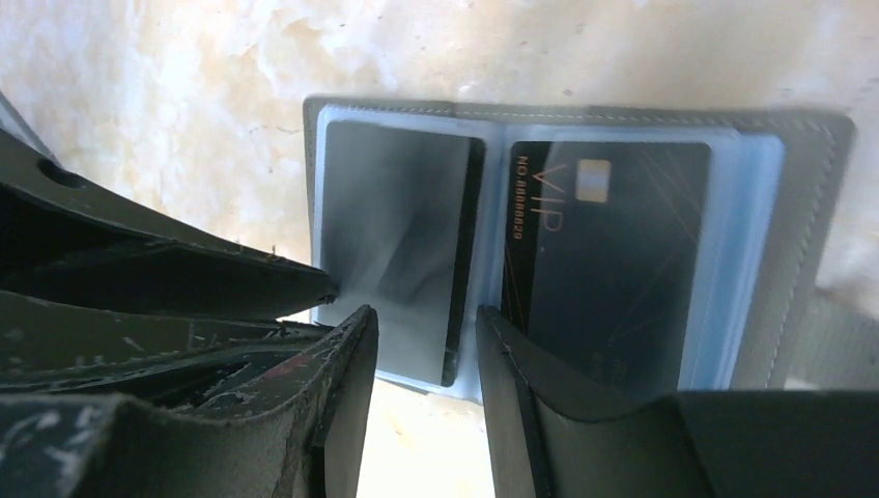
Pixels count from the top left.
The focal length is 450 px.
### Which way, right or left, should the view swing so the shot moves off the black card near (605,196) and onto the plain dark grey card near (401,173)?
left

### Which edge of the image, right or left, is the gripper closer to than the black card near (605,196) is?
left

